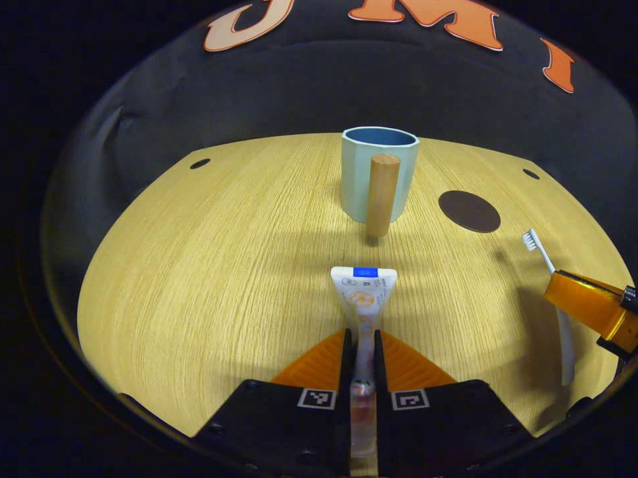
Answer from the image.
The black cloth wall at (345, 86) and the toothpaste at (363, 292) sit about 43.5cm from each other.
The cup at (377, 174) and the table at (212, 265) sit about 19.2cm from each other.
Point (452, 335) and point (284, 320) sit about 13.9cm from each other.
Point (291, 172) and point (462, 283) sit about 29.4cm from each other.
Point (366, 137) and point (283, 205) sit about 13.7cm from each other.
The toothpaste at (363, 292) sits 14.6cm from the camera.
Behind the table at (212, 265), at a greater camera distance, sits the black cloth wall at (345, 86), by 11.5cm.
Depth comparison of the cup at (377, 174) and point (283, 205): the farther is point (283, 205).
